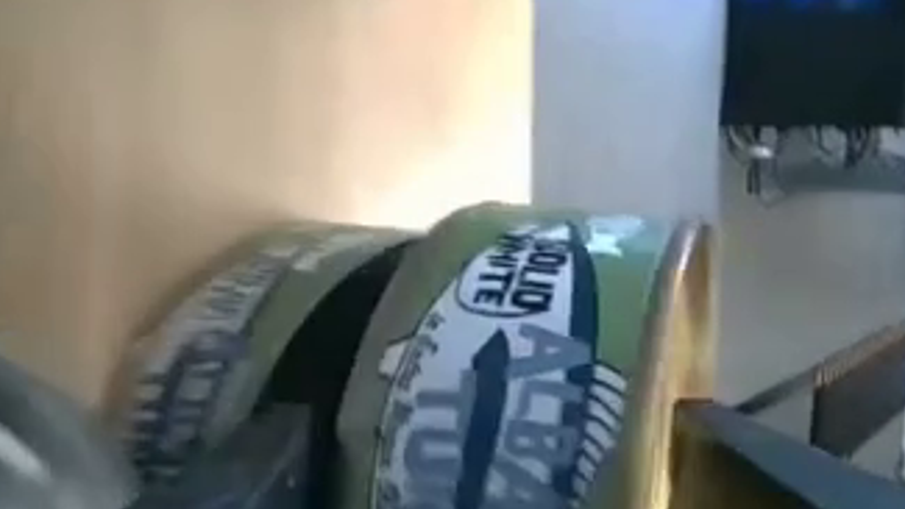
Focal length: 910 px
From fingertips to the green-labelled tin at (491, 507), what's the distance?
21 millimetres in a straight line.
